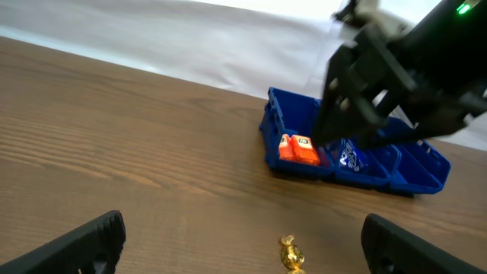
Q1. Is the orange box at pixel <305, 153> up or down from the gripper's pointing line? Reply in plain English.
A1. It's down in the gripper's frame.

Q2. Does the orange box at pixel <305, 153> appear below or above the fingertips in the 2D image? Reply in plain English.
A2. In the 2D image, the orange box at pixel <305, 153> is above the fingertips.

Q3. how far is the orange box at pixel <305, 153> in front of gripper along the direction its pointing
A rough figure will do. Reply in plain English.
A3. Roughly 286 mm.

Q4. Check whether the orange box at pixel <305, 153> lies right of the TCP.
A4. yes

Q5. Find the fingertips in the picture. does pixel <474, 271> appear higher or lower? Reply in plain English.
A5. Pixel <474, 271> is lower in the picture.

